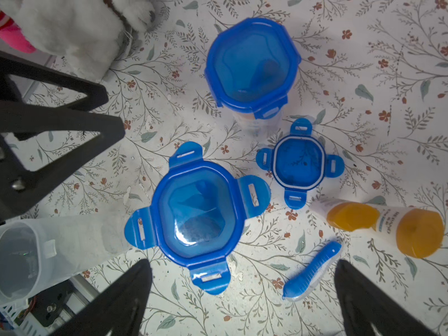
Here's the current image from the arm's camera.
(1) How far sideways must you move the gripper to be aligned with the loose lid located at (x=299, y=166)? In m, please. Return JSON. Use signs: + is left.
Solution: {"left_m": -0.087}
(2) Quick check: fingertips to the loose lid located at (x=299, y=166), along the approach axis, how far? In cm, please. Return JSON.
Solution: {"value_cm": 20.3}
